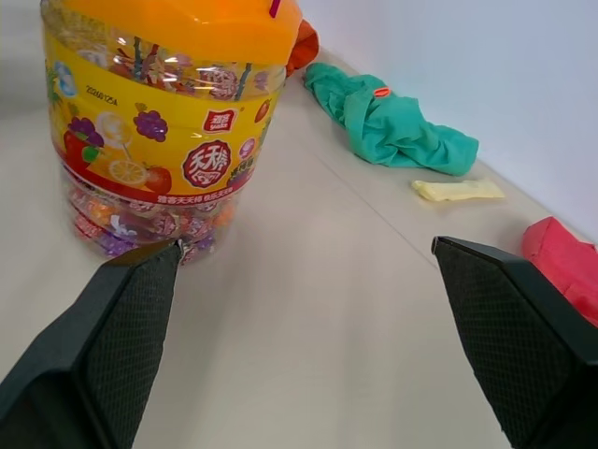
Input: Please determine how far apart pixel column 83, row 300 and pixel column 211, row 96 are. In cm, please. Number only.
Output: 12.9
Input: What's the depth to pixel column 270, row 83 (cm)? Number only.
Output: 19.2
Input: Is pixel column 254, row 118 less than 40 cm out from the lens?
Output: yes
